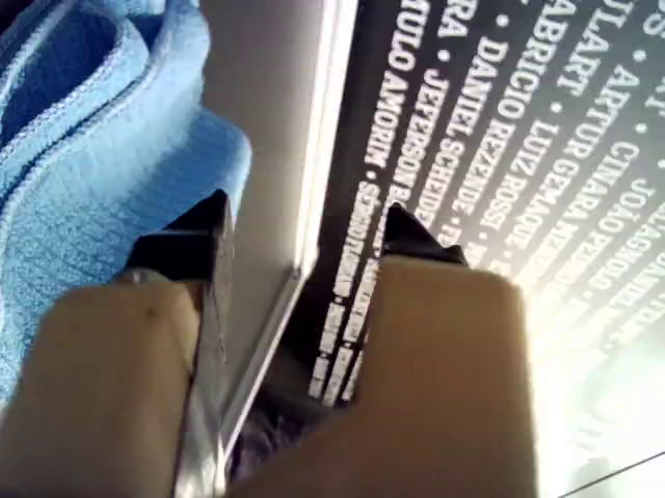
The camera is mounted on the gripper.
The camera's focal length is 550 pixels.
Depth of the spot at pixel (566, 42) from the viewer in centimeters?
52.4 centimeters.
How far back from the lens is the spot at pixel (621, 62) in centimeters?
Close to 52.1 centimeters.
How much distance lies between the spot at pixel (632, 57) and the spot at pixel (239, 402), point to point in centimeters?
That's roughly 59.9 centimeters.
What's the range from the camera to the spot at pixel (239, 402) in centimeters?
The depth is 73.1 centimeters.
From the viewpoint of this shot, is the spot at pixel (237, 411) under 93 centimeters away?
yes
Has the spot at pixel (582, 32) got more than 70 centimeters of space between it and the camera?
no
